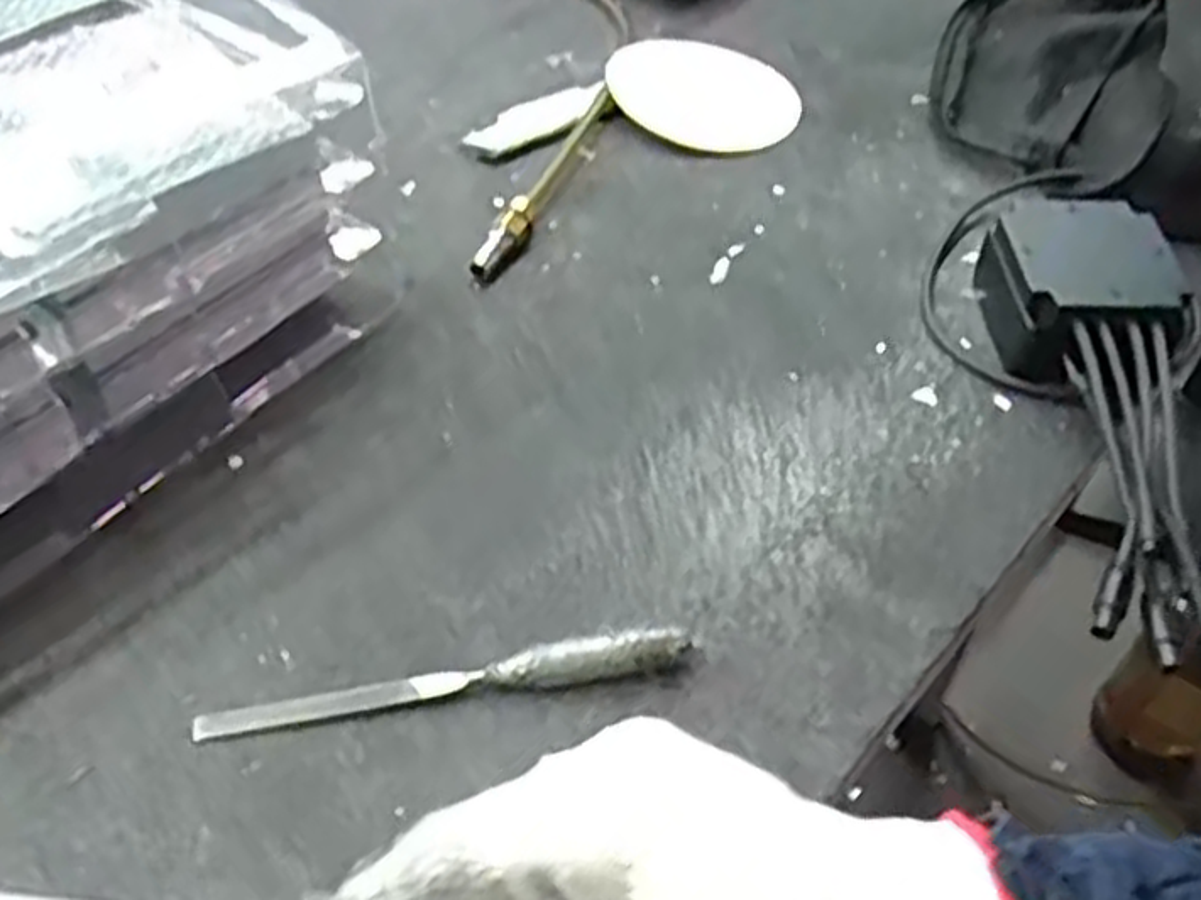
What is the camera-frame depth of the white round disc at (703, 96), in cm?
68.4
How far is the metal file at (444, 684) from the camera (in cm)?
40.7
